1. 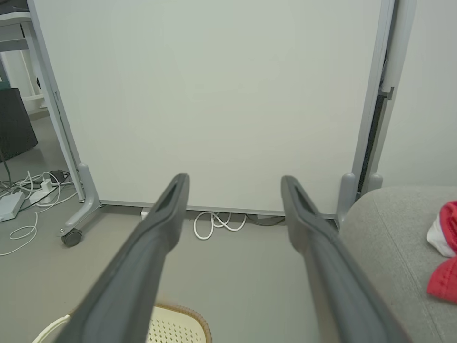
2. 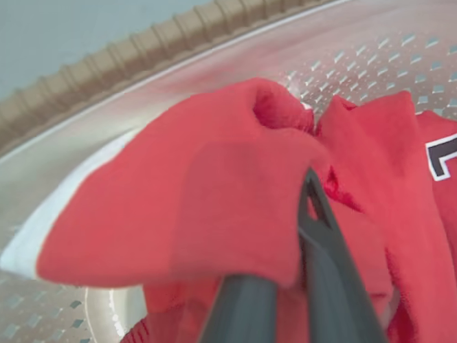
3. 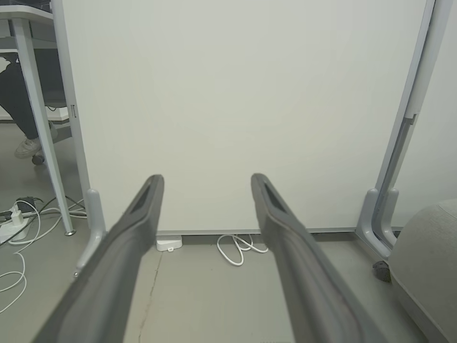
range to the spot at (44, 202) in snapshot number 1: 112.1 centimetres.
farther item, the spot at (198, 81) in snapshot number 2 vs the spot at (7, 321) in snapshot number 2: The spot at (7, 321) in snapshot number 2.
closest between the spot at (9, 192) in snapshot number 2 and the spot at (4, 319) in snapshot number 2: The spot at (9, 192) in snapshot number 2.
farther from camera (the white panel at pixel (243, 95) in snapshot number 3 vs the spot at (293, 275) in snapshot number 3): The white panel at pixel (243, 95) in snapshot number 3.
